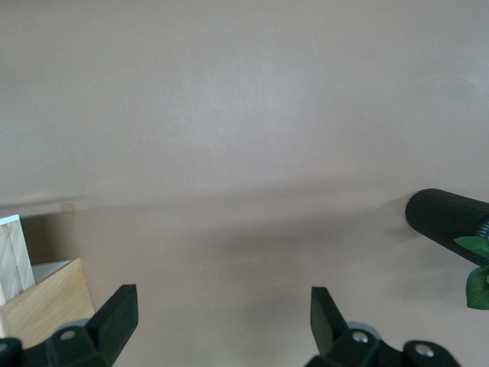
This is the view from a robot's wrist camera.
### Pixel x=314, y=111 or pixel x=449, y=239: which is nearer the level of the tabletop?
Pixel x=314, y=111

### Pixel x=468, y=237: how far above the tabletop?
About 183 millimetres

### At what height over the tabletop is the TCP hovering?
About 439 millimetres

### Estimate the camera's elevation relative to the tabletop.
About 591 millimetres

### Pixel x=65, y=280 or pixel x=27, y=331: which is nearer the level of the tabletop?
Pixel x=65, y=280

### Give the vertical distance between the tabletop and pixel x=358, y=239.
About 0 millimetres

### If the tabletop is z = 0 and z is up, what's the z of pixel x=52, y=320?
About 109 millimetres

